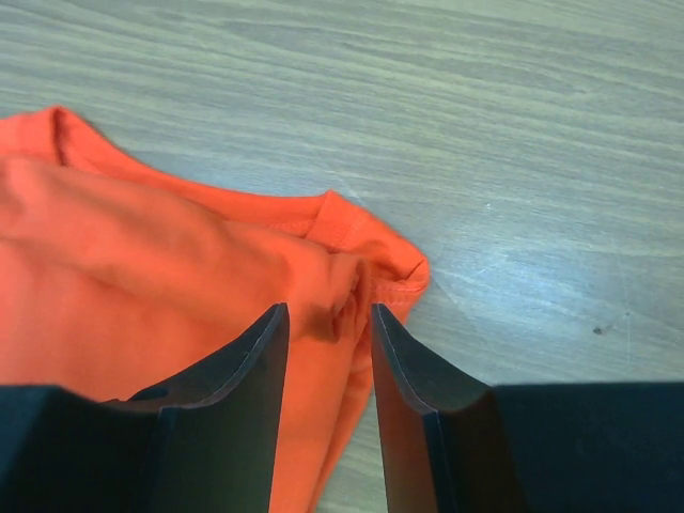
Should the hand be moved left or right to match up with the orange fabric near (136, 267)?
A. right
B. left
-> B. left
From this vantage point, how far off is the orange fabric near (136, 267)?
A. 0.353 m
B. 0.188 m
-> B. 0.188 m
